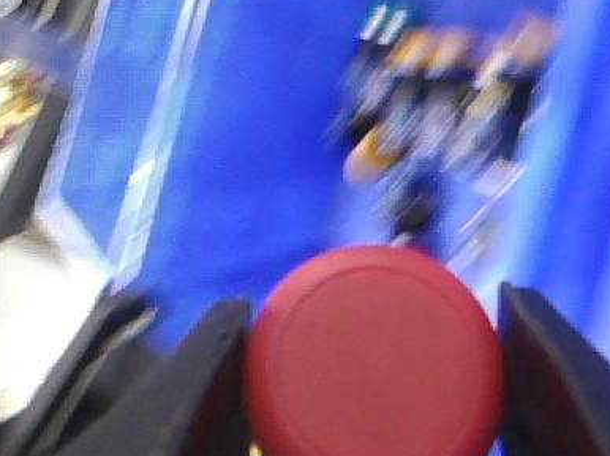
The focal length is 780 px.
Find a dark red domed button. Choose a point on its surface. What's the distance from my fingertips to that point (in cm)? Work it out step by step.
Where the fingertips would meet: at (380, 353), depth ≈ 11.7 cm
Dark red domed button: at (373, 358), depth ≈ 10.6 cm
Forward = object depth − fingertip depth = 10.6 − 11.7 = -1.1 cm
Right of the fingertips ≈ -0.1 cm
Down from the fingertips ≈ -0.2 cm
Straight-line distance = √(forward² + right² + down²) = √((-1.1)² + (-0.1)² + (-0.2)²) = 1.1 cm
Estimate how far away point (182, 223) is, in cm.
62.3
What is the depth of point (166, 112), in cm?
60.9
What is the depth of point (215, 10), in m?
0.616
